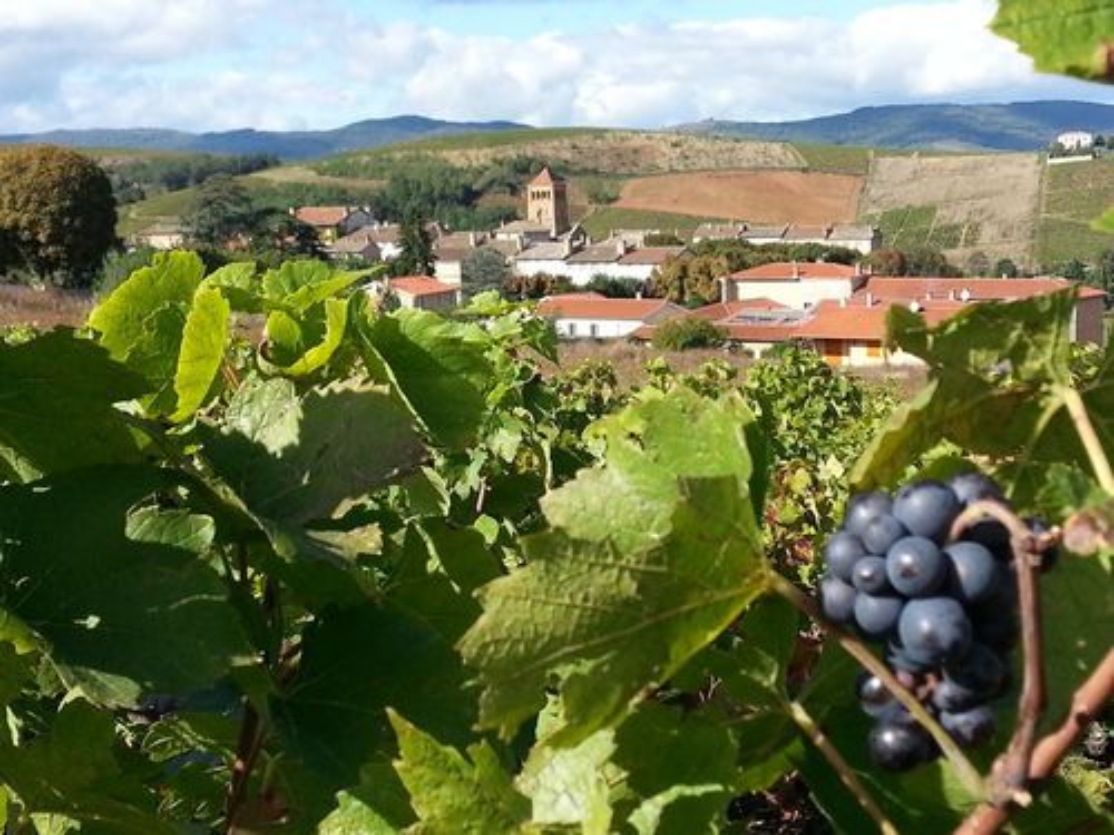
For the bunch of dark purple grapes at (927, 608), the width is 71 mm.
The estimate for the length of the bunch of dark purple grapes at (927, 608) is 102 mm.
Going straight from the bunch of dark purple grapes at (927, 608) to the green grape leaf at (624, 573) covers 114 mm.
The distance from the camera to the bunch of dark purple grapes at (927, 608) is 731 mm.
